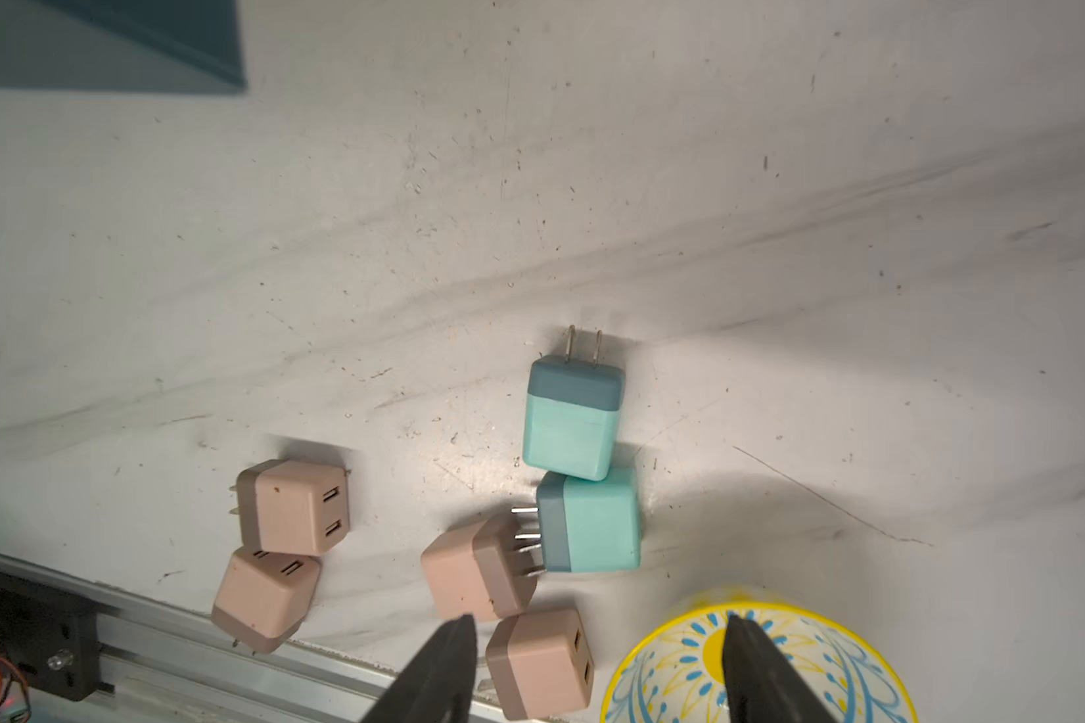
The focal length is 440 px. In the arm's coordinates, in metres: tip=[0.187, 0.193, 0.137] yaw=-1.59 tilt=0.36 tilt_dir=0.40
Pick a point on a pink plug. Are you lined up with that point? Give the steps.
Pink plug: pixel (474, 575)
Going straight down, the gripper lands at: (636, 484)
Error right in the picture ≈ -0.077 m
Error up in the picture ≈ -0.046 m
Picture right, in the arm's axes = (cos(yaw), sin(yaw)) = (cos(-1.59), sin(-1.59)) = (-0.019, -1.000)
Picture up, in the arm's axes = (-sin(yaw), cos(yaw)) = (1.000, -0.019)
Move = error right × picture right + error up × picture up = -0.077 × (-0.019, -1.000) + (-0.046) × (1.000, -0.019) = (-0.045, 0.078) m
Goal = tip + move = (0.187, 0.193) + (-0.045, 0.078) = (0.142, 0.271) m
Distance to move = √((-0.045)² + 0.078²) = 0.090 m
Lined up (within 0.02 m)? 0.090 ≥ 0.02, so no
